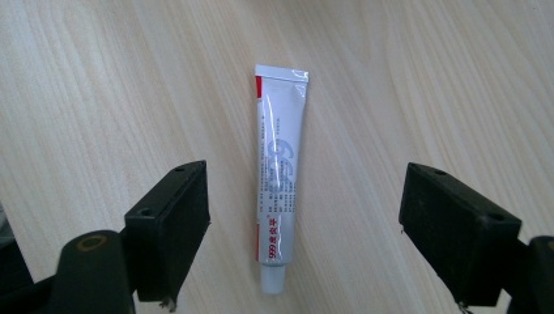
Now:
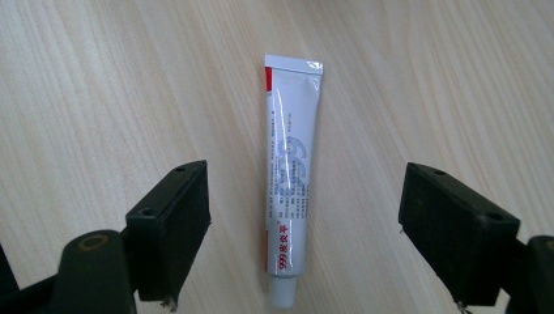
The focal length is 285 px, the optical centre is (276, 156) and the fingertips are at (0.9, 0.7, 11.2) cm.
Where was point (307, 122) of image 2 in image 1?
[294, 126]
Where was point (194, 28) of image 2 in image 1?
[190, 40]
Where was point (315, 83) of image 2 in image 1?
[301, 90]
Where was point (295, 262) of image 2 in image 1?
[284, 252]
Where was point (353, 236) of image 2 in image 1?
[337, 229]
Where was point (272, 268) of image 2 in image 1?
[263, 258]
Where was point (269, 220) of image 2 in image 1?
[260, 214]
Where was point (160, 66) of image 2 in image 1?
[159, 75]
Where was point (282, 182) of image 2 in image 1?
[272, 180]
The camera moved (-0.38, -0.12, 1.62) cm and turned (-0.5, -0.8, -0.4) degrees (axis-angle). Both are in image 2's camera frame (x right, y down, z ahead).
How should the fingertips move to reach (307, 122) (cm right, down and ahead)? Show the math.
Match in image 1: (294, 126)
Lens distortion: small
Without the rotation = (294, 126) rotated by (0.5, 0.8, 0.4) degrees = (298, 124)
Shift in x = 298 - 307 = -9 px, too small to triangulate
Estimated depth ≈ 15.8 cm
Right of the camera = (x - centre x) * depth / focal length = (307 - 276) * 15.8 / 285 = 1.7 cm
Down from the camera = (y - centre y) * depth / focal length = (122 - 156) * 15.8 / 285 = -1.9 cm
From the fingertips = (right, down, depth) - fingertips = (1.7, -1.9, 15.8) - (0.9, 0.7, 11.2) = (0.8, -2.6, 4.6) cm
Between the fingers? no
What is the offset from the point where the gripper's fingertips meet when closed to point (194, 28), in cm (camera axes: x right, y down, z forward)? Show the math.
Match in image 1: (190, 40)
Lens distortion: small
Without the rotation = (190, 40) rotated by (0.5, 0.8, 0.4) degrees = (195, 37)
Shift in y = 37 - 28 = 9 px, too small to triangulate
Estimated depth ≈ 16.3 cm
Right of the camera = (x - centre x) * depth / focal length = (194 - 276) * 16.3 / 285 = -4.7 cm
Down from the camera = (y - centre y) * depth / focal length = (28 - 156) * 16.3 / 285 = -7.3 cm
From the fingertips = (right, down, depth) - fingertips = (-4.7, -7.3, 16.3) - (0.9, 0.7, 11.2) = (-5.6, -8.0, 5.1) cm
Between the fingers? no
